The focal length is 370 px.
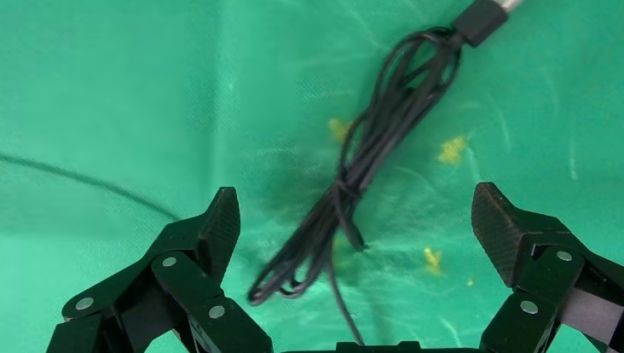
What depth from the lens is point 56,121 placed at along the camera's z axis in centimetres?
13.9

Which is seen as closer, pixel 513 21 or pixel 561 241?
pixel 561 241

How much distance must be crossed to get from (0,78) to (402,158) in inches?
6.02

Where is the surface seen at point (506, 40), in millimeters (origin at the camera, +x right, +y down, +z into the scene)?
(84, -59, 156)

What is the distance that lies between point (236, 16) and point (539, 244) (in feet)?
0.418

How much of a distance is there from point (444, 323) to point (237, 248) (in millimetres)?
112

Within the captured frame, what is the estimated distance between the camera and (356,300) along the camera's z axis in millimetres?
175

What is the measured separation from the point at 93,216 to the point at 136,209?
0.053ft

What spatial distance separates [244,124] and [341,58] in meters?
0.047

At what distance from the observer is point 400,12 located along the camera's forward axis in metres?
0.147

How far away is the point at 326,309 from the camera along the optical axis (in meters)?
0.174

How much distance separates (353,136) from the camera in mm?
155

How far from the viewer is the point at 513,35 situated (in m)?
0.156

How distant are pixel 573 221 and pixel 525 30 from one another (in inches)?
3.89

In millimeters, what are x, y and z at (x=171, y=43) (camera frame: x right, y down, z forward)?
(-51, -49, 139)

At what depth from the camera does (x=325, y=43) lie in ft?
0.478

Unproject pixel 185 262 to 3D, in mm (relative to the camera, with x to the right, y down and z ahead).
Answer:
(-33, 23, 100)

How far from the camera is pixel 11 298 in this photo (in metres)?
0.153

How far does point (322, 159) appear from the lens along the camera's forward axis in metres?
0.157

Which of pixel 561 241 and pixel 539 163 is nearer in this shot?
pixel 561 241
